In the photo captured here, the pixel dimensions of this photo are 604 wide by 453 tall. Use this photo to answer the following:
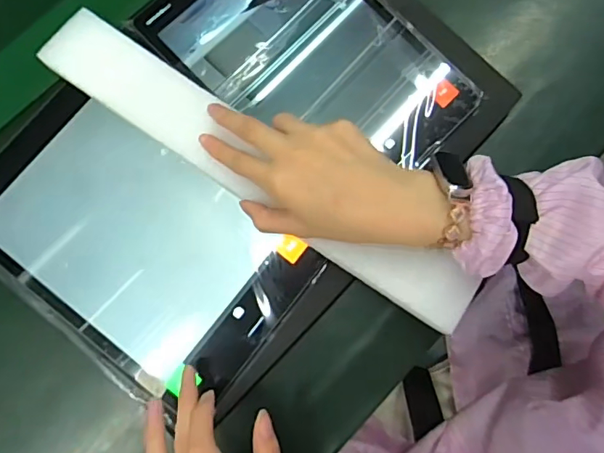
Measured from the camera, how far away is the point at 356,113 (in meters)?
0.43

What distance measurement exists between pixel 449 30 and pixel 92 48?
0.32m

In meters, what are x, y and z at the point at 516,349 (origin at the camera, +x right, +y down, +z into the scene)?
(0.236, 0.132, 0.554)

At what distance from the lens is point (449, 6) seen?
18.37 inches

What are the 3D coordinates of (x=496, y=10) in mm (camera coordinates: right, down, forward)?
(187, -207, 456)

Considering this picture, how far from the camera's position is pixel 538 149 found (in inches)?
17.60

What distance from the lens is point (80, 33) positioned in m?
0.43

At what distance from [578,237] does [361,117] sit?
198mm

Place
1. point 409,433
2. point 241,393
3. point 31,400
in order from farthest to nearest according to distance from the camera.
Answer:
1. point 409,433
2. point 31,400
3. point 241,393

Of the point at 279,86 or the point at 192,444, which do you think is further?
the point at 279,86

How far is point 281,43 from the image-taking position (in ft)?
1.44

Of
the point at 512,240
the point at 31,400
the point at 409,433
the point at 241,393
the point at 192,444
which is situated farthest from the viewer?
the point at 409,433

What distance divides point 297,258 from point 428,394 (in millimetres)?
238

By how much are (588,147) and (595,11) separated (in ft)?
0.46

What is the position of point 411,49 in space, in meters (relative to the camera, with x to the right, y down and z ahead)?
(0.096, -0.155, 0.424)

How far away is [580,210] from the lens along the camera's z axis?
1.047ft

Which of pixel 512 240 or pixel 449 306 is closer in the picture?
pixel 512 240

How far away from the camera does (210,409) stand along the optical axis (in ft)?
1.20

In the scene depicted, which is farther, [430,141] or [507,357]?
[507,357]

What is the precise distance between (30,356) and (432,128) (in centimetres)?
39.0

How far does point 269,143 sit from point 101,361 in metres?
0.22

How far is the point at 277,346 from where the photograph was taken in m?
0.42

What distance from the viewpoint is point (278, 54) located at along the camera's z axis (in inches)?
17.25
